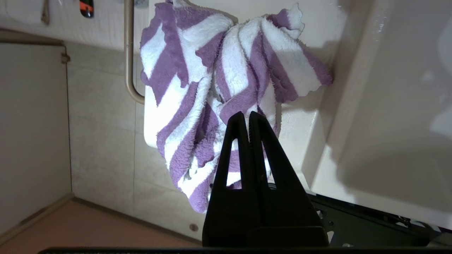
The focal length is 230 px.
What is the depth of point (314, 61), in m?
0.22
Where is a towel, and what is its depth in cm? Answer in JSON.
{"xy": [219, 81], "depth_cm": 23.0}
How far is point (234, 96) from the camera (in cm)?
22.6
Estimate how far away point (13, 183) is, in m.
1.28
